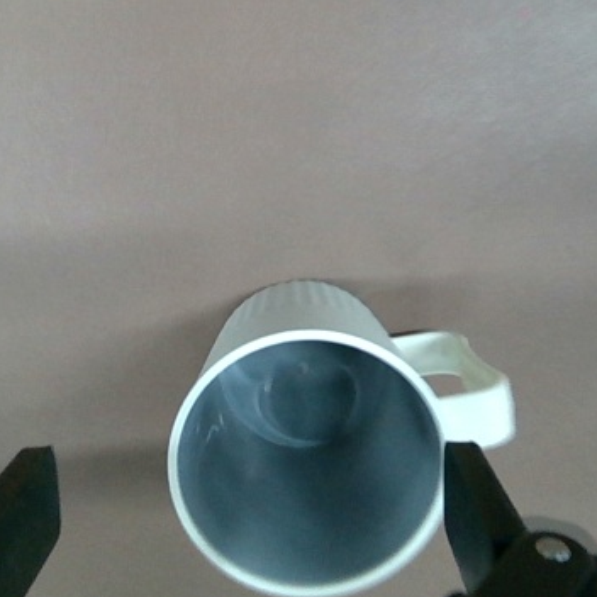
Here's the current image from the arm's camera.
> What is the separation between the fingertips and the white cup, in inches? No need to be exact. Reply in plain English.
4 inches in a straight line.
